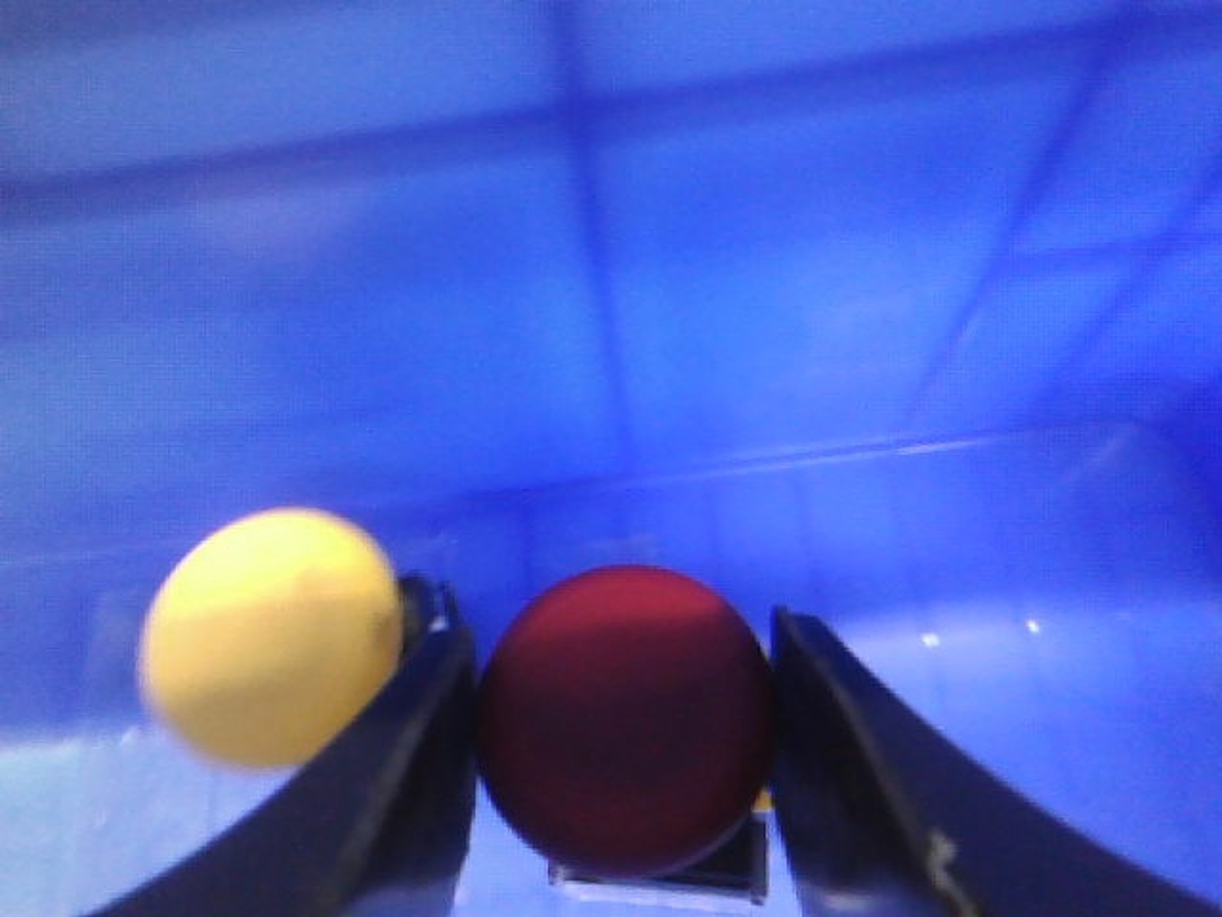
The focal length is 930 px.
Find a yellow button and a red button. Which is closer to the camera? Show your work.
Yellow button: pixel (266, 635), depth ≈ 13.5 cm
Red button: pixel (627, 715), depth ≈ 10.7 cm
Compare the depths: 10.7 < 13.5
Answer: red button
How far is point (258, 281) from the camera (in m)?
0.131
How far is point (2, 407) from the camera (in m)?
0.152
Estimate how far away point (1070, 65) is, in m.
0.114
